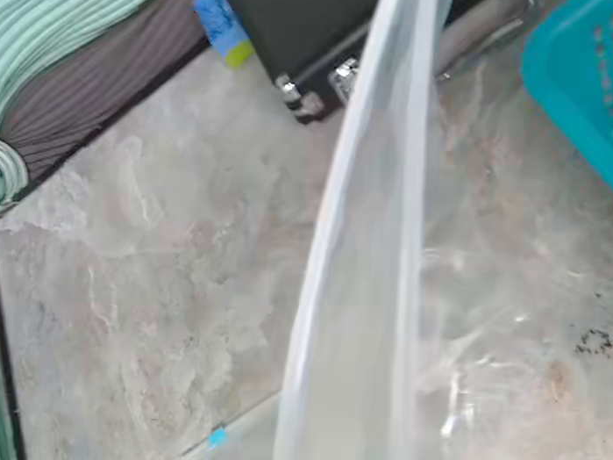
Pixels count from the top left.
Relative to point 571,454, how far back does point 253,1 sit? Tell me briefly. 0.162 metres more distance.
Relative to point 260,25, how far back does point 205,80 sit? Tell me briefly. 0.094 metres more distance.
Please give distance of point 308,187 from point 260,25. Tell me briefly. Estimated: 0.140 metres.
Can you tell how far point 320,32 is from the camera? Answer in a sentence. Its depth is about 0.489 metres.
What distance is there between point 253,1 and point 320,32? Tell me briefly. Around 0.088 metres.
how far away is point 188,418 from the camera in this shot
Answer in a sentence. It's 0.491 metres away.
